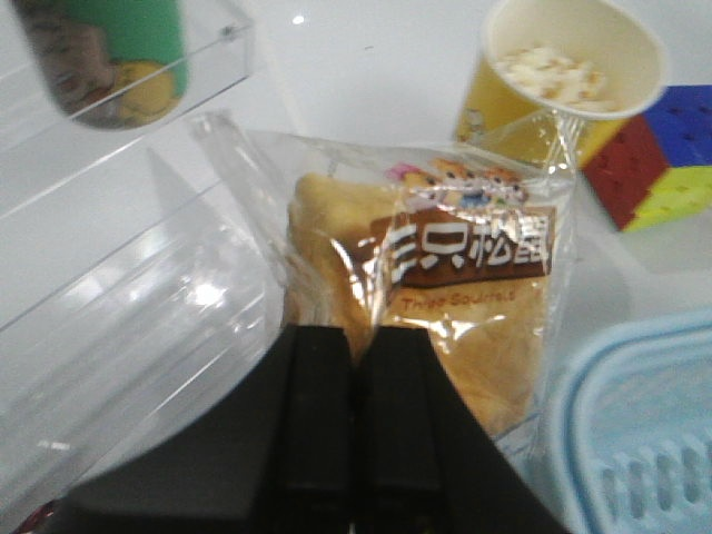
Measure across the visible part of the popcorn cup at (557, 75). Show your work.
Actual size ~ 11.0 cm
Edge pixels: (479, 59), (658, 97)
Apparent size = sqrt((658 - 479)**2 + (97 - 59)**2) = 183 px
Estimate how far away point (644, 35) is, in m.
0.369
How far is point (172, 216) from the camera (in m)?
0.471
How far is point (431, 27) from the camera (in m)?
0.638
